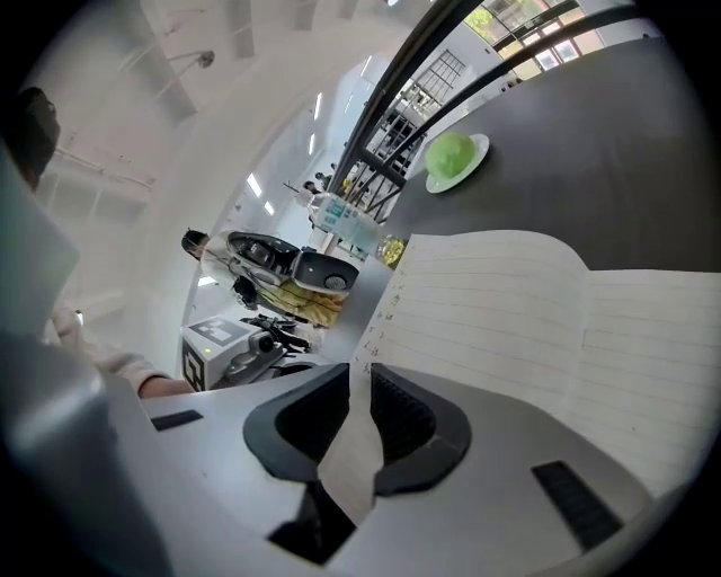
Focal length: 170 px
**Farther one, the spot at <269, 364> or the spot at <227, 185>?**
The spot at <227, 185>

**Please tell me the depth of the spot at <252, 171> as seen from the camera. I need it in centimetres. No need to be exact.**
195 centimeters

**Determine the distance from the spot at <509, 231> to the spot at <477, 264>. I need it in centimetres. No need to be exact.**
5 centimeters

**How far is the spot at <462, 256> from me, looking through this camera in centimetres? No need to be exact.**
19 centimeters

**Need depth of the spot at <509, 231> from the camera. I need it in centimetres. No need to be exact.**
14 centimeters

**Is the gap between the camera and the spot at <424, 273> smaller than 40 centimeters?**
Yep

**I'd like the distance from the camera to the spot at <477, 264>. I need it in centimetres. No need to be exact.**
17 centimeters

